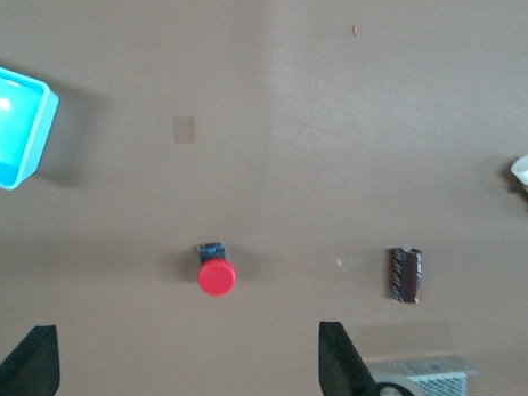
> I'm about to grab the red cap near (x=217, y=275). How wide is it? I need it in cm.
3.7 cm
